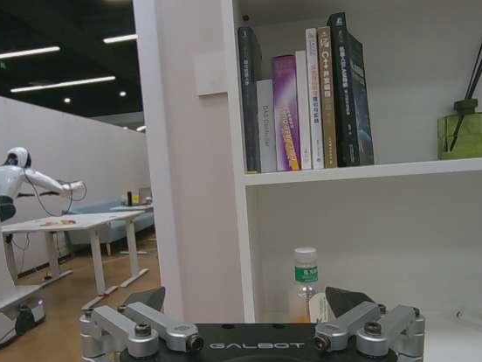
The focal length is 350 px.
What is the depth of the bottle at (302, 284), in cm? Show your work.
Actual size ≈ 4.0 cm
Opposite edges: (294, 284), (317, 286)
Apparent size = √((317 - 294)² + (286 - 284)²) = 23 px
Distance = focal length × actual size / apparent size = 350 × 4.0 / 23 = 60.9 cm
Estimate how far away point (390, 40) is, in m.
0.722
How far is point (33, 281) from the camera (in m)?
3.982
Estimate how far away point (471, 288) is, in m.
0.767
